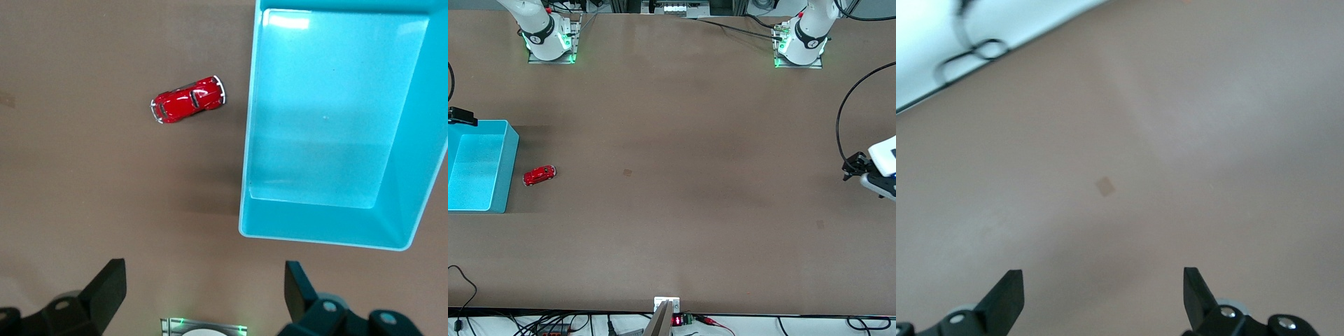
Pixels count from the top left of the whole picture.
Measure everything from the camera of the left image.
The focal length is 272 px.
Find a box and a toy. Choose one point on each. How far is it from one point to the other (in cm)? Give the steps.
Box: at (330, 125), depth: about 42.0 cm
Toy: at (190, 99), depth: about 39.8 cm
Offset in the image plane: about 21.8 cm
Depth offset = 42.0 - 39.8 = 2.2 cm
Total distance = sqrt(offset in the image plane^2 + depth offset^2) = sqrt(21.8^2 + 2.2^2) = 21.9 cm
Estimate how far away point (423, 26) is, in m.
0.358
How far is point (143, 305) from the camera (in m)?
0.601
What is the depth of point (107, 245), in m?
0.548
